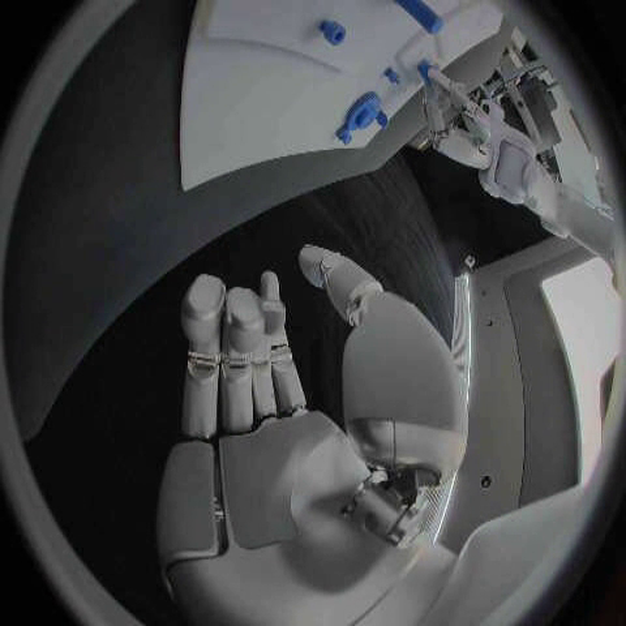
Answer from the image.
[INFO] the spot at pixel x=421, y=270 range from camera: 1.571 m.
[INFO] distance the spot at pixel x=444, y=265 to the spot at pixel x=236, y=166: 2.859 m.
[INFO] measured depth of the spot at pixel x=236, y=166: 0.154 m.
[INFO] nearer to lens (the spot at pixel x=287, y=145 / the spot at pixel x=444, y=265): The spot at pixel x=287, y=145.
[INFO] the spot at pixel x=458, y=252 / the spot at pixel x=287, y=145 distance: 3.248 m.
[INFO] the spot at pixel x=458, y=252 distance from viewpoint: 2.189 m.
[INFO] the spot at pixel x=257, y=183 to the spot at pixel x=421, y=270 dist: 1.844 m.
